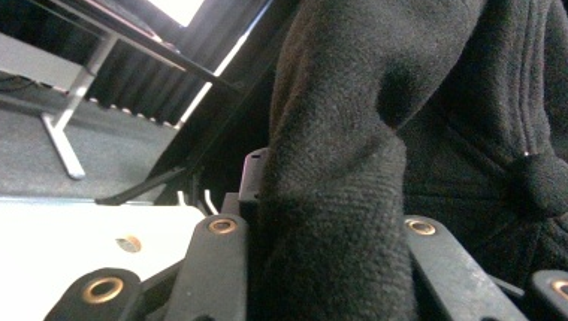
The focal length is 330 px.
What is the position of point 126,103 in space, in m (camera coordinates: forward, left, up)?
(2.285, 1.130, 0.407)

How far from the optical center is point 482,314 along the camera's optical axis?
0.05m

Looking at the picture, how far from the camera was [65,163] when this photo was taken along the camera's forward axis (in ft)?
4.71

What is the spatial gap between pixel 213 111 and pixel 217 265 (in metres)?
1.50

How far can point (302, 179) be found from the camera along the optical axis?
0.07 meters

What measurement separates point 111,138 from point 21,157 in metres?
0.64

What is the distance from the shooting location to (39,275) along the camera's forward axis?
38.4 centimetres

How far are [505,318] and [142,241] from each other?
23.33 inches

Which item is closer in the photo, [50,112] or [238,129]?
[238,129]

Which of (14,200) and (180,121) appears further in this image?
(180,121)

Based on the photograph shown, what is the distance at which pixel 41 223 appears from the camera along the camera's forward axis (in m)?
0.45

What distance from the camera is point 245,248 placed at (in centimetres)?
7.2

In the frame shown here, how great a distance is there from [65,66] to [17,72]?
18.7 cm

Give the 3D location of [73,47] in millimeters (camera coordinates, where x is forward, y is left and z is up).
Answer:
(1729, 1147, 621)

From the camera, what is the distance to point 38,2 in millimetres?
1503

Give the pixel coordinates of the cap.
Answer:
(372, 159)

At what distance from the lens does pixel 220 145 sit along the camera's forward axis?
4.918 feet

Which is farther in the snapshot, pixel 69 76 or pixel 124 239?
pixel 69 76
